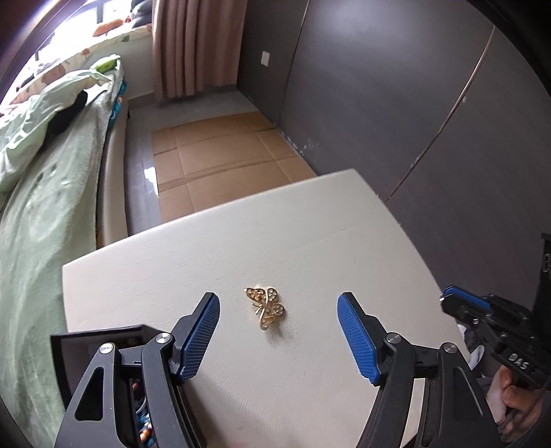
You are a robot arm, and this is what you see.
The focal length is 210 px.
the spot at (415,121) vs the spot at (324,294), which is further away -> the spot at (415,121)
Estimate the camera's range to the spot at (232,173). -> 33.9 inches
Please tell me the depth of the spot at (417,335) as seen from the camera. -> 7.6 inches
